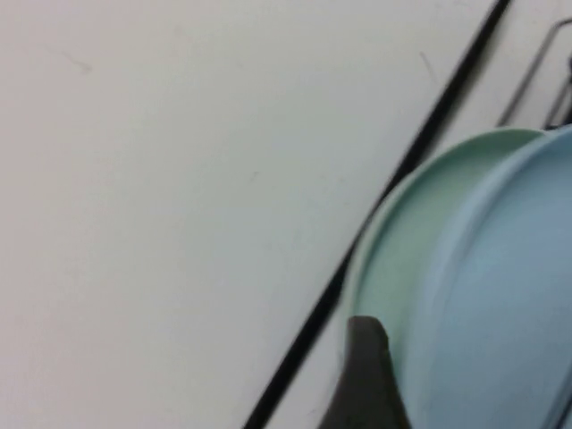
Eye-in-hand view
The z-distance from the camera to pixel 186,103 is 0.318 m.
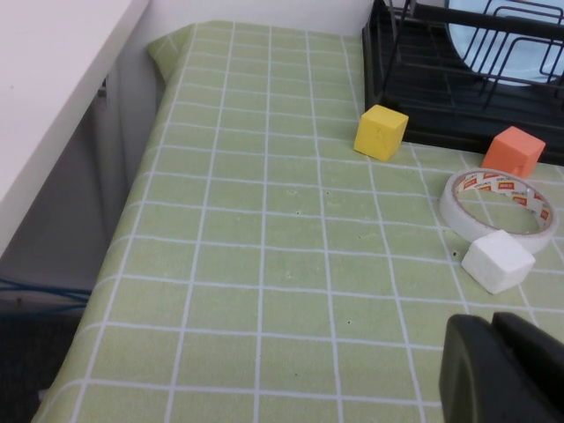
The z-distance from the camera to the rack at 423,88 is 0.606 m.
